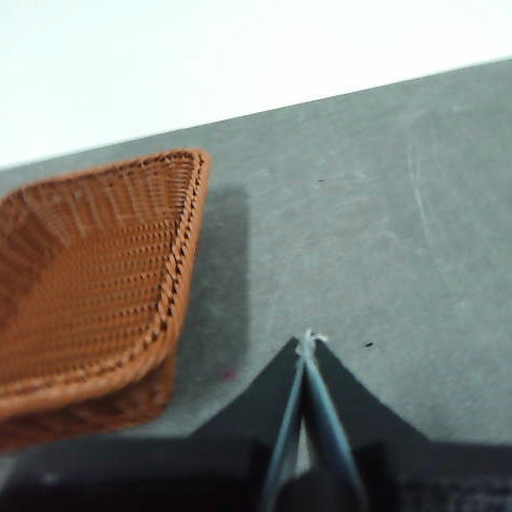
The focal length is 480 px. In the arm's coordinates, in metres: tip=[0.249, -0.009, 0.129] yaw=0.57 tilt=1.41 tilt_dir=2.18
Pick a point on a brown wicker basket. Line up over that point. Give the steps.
Brown wicker basket: at (68, 277)
Going straight down, the gripper lands: below the image
Error right in the image ≈ -0.222 m
Error up in the image ≈ 0.232 m
Image right, in the arm's axes = (cos(yaw), sin(yaw)) = (cos(0.57), sin(0.57)) = (0.842, 0.540)
Image up, in the arm's axes = (-sin(yaw), cos(yaw)) = (-0.540, 0.842)
Move = error right · image right + error up · image up = -0.222 · (0.842, 0.540) + 0.232 · (-0.540, 0.842) = (-0.312, 0.075) m
Target = tip + move = (0.249, -0.009) + (-0.312, 0.075) = (-0.063, 0.066) m
Distance to move = √((-0.312)² + 0.075²) = 0.321 m
Already lined up (within 0.02 m)? 0.321 ≥ 0.02, so no
